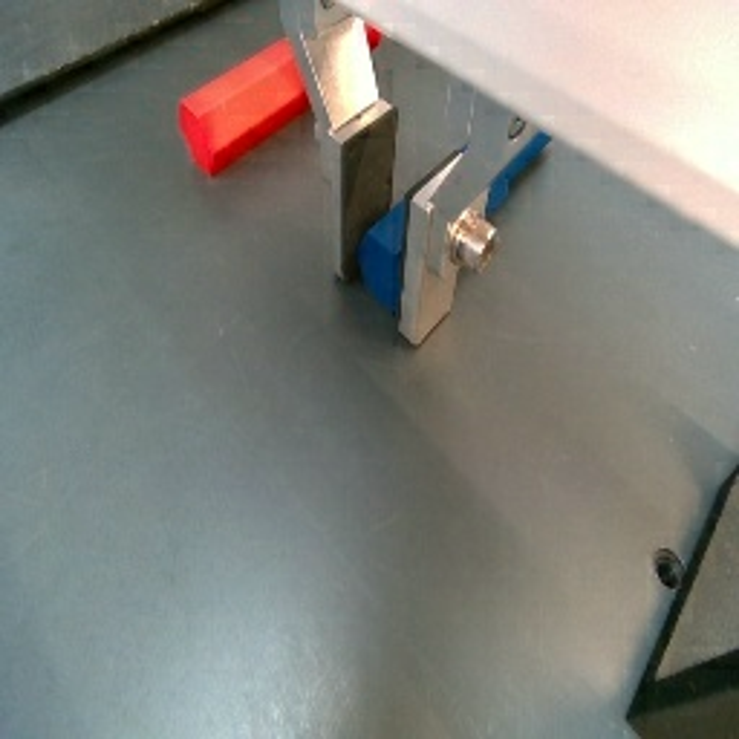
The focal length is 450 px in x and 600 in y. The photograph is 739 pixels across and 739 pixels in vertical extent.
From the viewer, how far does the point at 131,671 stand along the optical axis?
101mm

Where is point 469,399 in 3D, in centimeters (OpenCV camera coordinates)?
(3.2, 0.6, 13.4)

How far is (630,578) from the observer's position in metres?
0.111

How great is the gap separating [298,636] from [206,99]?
0.145 meters

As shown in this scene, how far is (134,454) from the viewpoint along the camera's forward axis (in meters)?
0.125

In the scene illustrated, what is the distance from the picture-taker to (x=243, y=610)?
0.107 meters

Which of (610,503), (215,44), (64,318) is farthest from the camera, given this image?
(215,44)

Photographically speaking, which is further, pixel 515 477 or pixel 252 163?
pixel 252 163

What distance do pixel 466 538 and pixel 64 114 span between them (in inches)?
8.48

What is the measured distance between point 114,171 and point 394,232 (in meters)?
0.119

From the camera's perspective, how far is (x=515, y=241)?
16.5 cm

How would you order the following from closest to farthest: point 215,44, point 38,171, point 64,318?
1. point 64,318
2. point 38,171
3. point 215,44

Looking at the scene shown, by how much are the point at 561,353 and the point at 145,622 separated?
129 mm

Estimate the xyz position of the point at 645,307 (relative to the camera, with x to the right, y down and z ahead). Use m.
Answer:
(0.096, -0.017, 0.151)

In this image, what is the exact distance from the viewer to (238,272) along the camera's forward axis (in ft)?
0.515

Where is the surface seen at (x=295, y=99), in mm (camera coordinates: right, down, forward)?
(-27, -87, 190)

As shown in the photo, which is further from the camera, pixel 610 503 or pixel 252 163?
pixel 252 163

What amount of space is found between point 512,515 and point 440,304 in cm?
5.2

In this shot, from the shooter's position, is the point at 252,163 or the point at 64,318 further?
the point at 252,163

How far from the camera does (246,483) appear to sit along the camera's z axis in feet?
0.400

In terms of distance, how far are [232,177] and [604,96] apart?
15.0 centimetres

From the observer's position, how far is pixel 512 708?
0.099 m

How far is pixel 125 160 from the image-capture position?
0.607 feet
